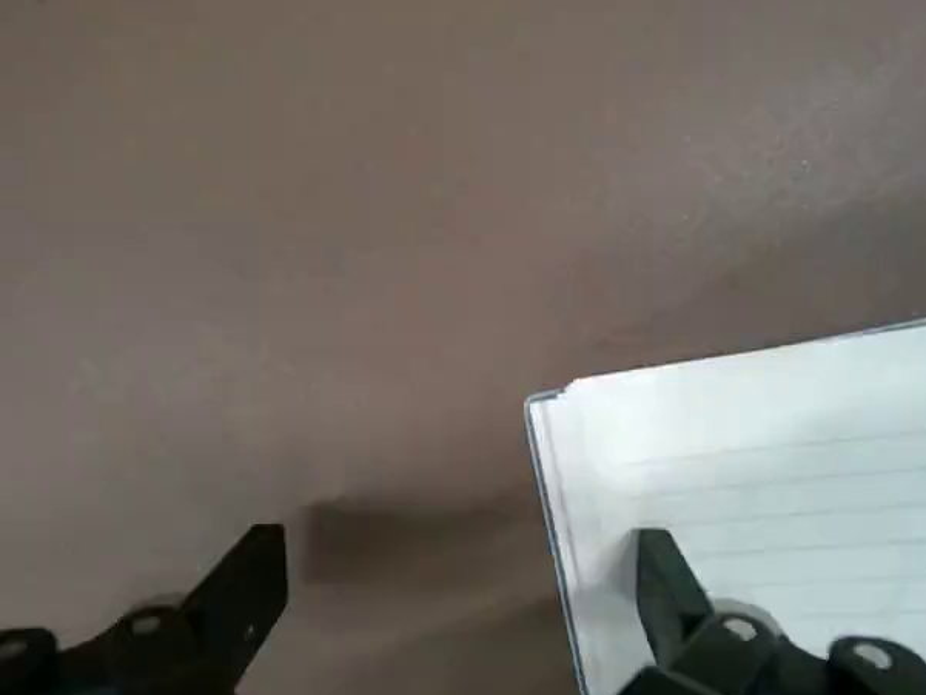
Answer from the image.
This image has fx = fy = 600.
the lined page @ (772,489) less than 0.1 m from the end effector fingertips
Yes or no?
Yes
